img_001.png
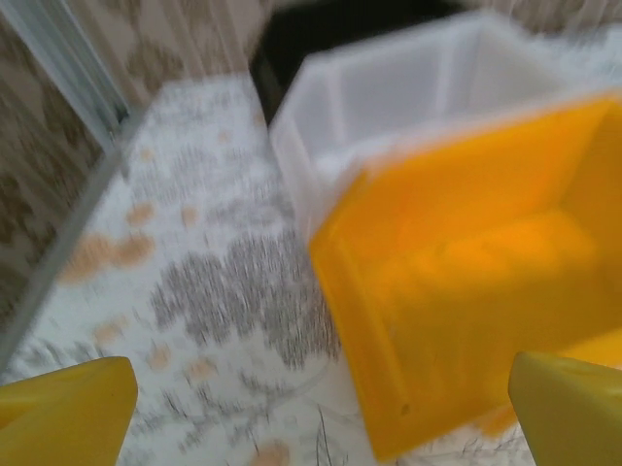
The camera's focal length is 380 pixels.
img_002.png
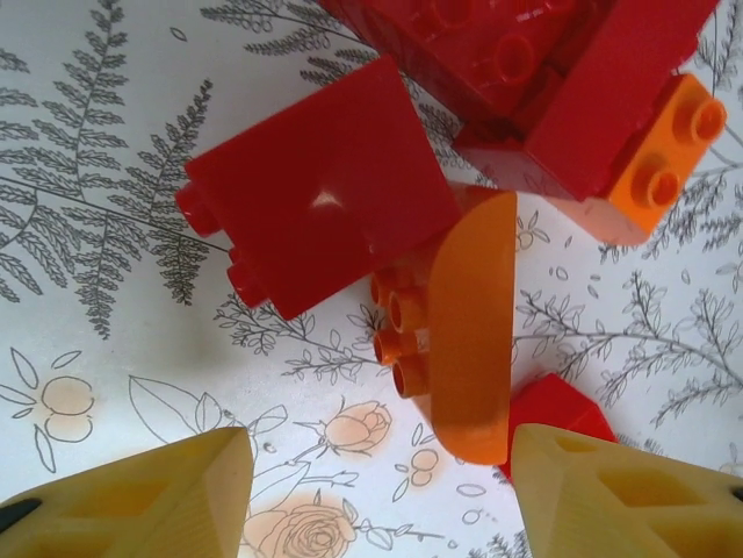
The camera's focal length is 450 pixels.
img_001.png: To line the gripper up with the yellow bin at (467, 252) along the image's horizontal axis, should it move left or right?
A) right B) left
A) right
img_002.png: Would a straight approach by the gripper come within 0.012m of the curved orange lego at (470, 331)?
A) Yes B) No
B) No
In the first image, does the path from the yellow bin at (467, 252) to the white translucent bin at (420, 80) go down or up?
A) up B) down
A) up
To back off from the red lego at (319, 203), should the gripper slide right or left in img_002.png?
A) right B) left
A) right
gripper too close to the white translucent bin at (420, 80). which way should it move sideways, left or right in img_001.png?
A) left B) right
A) left
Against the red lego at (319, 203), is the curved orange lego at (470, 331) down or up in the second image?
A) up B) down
B) down
